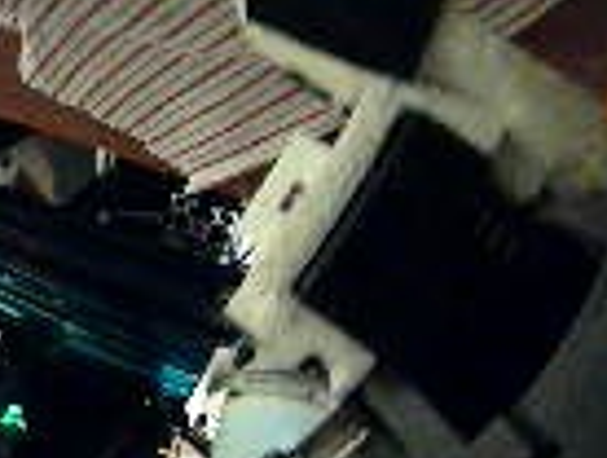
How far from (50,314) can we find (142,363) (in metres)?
0.095

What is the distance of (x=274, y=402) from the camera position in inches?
8.63

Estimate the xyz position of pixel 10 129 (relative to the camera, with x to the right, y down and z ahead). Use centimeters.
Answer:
(-26.9, -9.8, 22.3)

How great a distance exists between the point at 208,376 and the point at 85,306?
0.374 ft

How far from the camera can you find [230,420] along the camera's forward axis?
217 mm

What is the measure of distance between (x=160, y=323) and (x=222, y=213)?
92 millimetres

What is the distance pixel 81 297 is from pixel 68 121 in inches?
7.17

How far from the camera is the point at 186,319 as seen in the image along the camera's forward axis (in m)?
0.220

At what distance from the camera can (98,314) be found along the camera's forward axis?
0.723 feet

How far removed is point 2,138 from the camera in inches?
8.41

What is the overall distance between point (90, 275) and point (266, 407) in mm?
160

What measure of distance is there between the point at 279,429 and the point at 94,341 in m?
0.174

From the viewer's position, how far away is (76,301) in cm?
21.4

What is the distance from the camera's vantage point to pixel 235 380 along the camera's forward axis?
0.761 feet

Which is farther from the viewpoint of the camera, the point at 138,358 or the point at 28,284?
the point at 138,358

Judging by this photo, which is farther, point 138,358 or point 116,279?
point 138,358

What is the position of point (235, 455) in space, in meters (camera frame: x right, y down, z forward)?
(-0.035, 0.151, 0.194)

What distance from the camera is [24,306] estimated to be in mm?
224

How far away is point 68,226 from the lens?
20.2 cm

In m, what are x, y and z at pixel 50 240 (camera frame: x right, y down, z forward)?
(-0.174, 0.009, 0.186)
